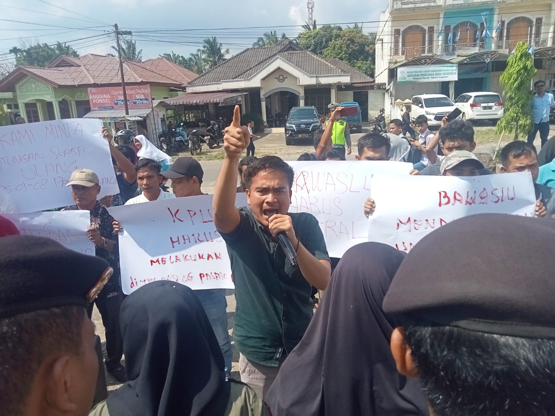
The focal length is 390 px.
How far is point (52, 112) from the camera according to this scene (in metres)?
26.9

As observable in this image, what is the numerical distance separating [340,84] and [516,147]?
985 inches

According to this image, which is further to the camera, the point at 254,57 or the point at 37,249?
the point at 254,57

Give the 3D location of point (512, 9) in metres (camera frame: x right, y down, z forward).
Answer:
(17.39, -14.71, 28.97)

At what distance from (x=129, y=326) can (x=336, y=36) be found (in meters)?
48.6

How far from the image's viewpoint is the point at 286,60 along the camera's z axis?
86.7ft

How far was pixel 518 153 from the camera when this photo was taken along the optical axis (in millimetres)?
3045

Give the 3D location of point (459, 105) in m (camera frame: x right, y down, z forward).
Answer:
(9.54, -5.36, 20.53)

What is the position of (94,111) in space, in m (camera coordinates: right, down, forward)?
(-10.12, -5.35, 21.58)

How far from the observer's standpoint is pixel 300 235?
2061mm

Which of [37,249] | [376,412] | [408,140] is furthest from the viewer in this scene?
[408,140]

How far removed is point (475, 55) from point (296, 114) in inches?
582

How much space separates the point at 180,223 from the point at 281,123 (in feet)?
88.2

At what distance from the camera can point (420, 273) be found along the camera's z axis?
732 mm

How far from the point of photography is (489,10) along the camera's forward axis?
29203 mm

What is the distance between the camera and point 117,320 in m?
3.22

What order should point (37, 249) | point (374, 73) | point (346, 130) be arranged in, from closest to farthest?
point (37, 249) → point (346, 130) → point (374, 73)

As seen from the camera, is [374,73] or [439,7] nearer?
[439,7]

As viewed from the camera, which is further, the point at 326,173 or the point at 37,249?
the point at 326,173

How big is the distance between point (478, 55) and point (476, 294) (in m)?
30.6

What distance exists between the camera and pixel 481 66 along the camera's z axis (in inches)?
1077

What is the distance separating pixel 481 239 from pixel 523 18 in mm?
36719

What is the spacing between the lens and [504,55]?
25828 millimetres
